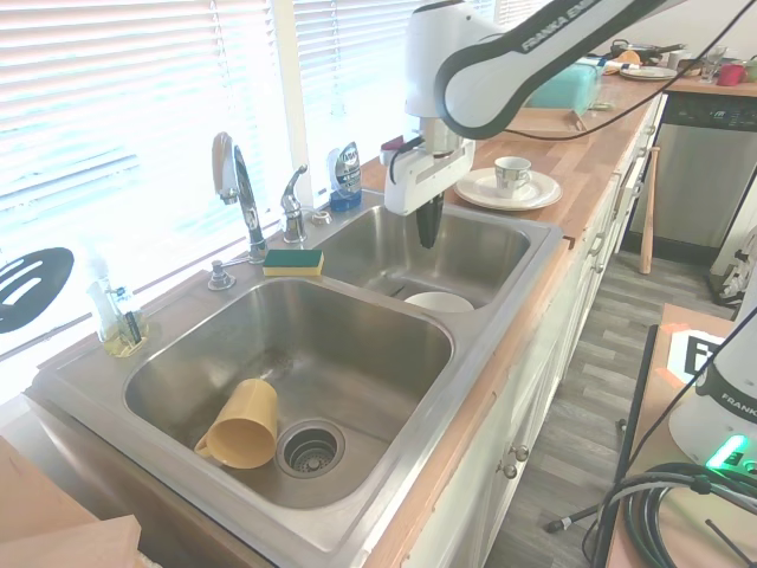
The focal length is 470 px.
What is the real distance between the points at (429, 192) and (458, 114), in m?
0.180
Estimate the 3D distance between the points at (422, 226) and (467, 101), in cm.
27.3
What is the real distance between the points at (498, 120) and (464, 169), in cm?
24.3
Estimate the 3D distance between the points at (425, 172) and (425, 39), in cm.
16.8
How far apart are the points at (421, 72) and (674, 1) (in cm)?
27.3
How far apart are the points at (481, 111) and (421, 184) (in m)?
0.172
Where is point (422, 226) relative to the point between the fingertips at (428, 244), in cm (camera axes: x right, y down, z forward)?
-1.3, -2.6, -2.9
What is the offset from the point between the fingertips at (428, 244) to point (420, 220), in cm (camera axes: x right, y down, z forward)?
-1.7, -3.5, -3.5
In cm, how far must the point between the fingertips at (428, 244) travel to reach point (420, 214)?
6.4
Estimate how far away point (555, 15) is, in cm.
44.7
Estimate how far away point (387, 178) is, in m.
0.644
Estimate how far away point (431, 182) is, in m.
0.683
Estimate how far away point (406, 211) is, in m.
0.656
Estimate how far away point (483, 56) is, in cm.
48.4
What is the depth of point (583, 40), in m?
0.449
